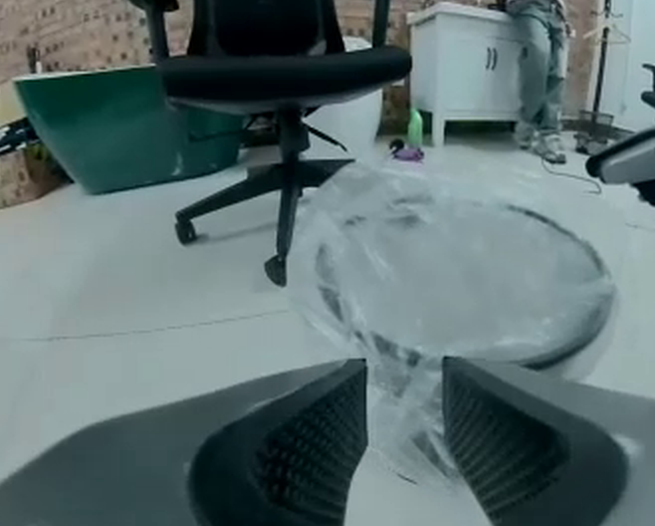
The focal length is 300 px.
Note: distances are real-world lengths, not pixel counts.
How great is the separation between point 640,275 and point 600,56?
2.17 metres

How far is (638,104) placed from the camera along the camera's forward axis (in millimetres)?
1317

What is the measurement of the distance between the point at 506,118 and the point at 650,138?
1.69m

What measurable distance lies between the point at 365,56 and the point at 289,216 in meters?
0.38

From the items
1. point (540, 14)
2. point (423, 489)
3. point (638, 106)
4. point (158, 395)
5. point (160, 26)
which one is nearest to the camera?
point (423, 489)

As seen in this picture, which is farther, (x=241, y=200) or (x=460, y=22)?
(x=460, y=22)

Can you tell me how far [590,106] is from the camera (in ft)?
5.70

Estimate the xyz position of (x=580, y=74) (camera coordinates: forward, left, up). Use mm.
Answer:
(1665, -2101, 1619)

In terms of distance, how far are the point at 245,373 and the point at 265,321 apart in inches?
4.50

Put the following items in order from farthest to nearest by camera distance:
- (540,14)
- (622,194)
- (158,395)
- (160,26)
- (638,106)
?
(638,106) > (540,14) > (622,194) > (160,26) > (158,395)

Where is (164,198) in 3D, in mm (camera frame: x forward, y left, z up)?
(1244, 695, 251)

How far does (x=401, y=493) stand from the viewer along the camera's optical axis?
31.0 cm

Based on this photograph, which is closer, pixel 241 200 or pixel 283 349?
pixel 283 349

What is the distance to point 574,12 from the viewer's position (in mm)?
1387

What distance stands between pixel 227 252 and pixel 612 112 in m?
2.91

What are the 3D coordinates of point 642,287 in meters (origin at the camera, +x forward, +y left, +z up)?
(0.438, -0.677, -0.084)

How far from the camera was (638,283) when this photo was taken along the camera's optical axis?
0.45 m

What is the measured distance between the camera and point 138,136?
126.2cm

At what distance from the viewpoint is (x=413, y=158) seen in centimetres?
135.7

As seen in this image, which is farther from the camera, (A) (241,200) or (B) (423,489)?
(A) (241,200)

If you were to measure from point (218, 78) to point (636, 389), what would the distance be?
837mm

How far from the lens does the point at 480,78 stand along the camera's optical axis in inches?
53.14

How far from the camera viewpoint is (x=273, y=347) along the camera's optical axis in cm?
52.8
